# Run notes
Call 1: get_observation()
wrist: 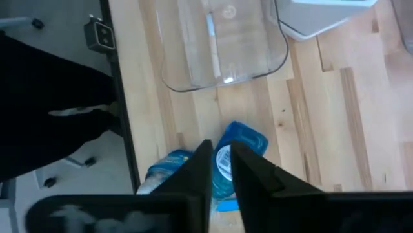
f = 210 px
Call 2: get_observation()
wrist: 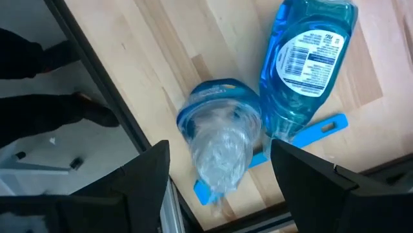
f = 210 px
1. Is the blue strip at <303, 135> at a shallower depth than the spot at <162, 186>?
No.
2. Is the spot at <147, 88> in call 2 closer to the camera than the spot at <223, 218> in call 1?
Yes.
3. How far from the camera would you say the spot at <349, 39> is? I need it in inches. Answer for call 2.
Around 8 inches.
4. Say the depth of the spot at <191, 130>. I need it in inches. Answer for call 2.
Around 7 inches.
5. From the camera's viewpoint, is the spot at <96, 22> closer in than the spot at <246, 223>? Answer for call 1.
No.
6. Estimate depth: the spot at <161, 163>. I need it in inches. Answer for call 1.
Around 13 inches.
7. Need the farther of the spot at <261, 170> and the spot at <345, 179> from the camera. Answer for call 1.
The spot at <345, 179>.
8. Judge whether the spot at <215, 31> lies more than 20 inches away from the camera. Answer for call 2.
No.
